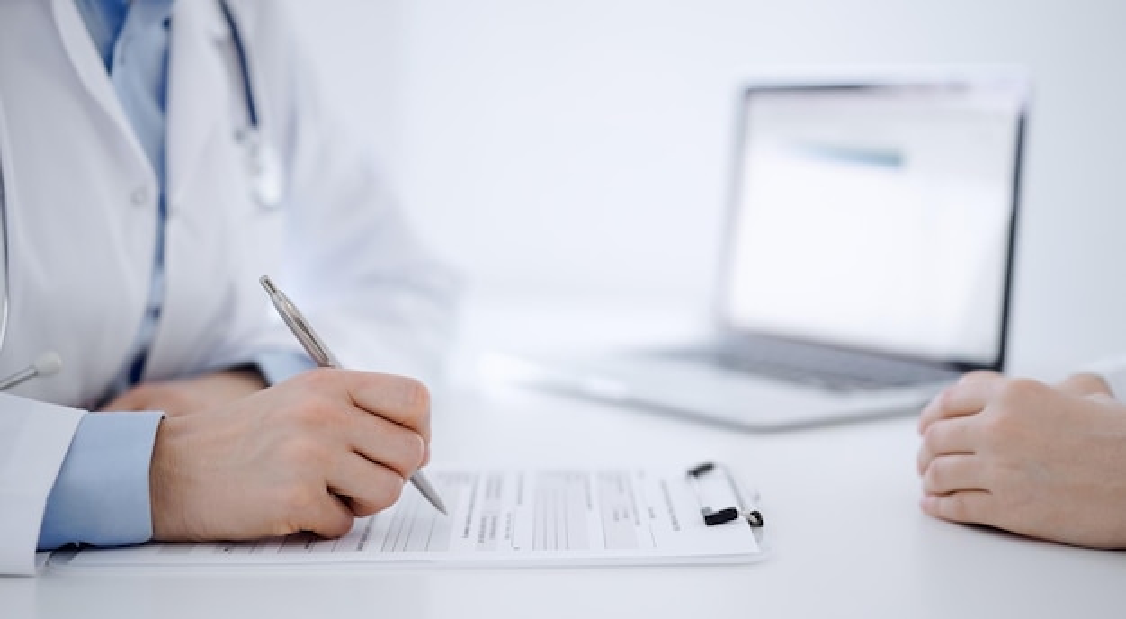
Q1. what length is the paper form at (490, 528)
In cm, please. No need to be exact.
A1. I'd say 30cm.

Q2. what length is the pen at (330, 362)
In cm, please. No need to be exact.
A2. I'd say 13cm.

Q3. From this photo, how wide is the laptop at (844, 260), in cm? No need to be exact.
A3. Around 32cm across.

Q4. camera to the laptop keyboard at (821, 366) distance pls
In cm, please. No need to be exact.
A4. Its depth is about 125cm.

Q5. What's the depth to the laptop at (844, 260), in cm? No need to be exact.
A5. Around 131cm.

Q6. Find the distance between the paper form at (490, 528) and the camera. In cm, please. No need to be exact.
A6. It's roughly 84cm from the lens.

